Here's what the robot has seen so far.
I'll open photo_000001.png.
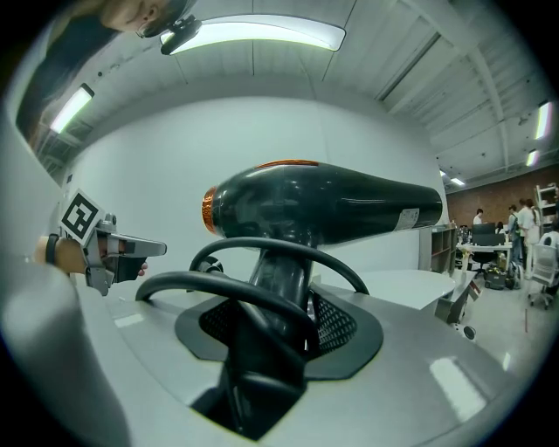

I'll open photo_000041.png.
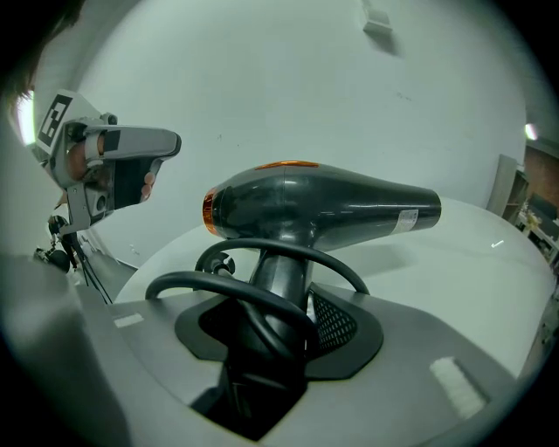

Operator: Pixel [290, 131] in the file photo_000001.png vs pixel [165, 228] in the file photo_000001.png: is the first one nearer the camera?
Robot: No.
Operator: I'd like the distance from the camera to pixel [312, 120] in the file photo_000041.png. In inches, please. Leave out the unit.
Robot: 12.1
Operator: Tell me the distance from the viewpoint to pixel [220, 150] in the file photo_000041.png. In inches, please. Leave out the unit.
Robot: 14.7
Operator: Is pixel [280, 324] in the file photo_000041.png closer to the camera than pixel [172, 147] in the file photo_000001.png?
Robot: Yes.
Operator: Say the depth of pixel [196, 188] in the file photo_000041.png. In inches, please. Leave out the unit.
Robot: 17.6
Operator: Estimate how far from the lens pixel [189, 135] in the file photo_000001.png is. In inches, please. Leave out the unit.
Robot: 29.9
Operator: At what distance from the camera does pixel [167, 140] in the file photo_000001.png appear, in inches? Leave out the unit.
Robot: 29.0
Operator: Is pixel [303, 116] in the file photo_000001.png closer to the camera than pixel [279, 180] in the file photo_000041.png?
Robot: No.
